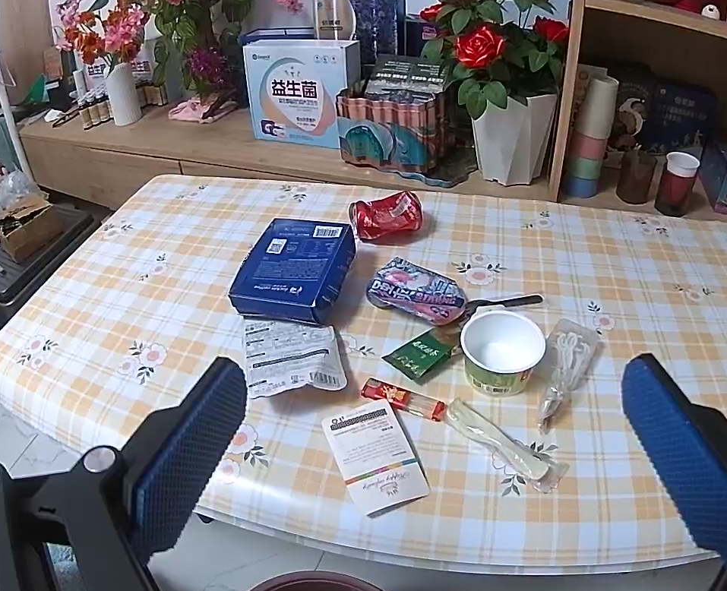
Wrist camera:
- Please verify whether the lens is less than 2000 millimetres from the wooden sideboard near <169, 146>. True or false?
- True.
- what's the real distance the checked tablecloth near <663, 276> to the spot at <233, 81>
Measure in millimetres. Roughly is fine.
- Roughly 1210 millimetres.
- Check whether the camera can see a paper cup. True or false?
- True.
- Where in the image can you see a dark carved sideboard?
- I'd need a view that shows the dark carved sideboard, and this one doesn't.
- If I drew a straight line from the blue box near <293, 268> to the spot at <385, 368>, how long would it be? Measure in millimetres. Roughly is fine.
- Roughly 172 millimetres.
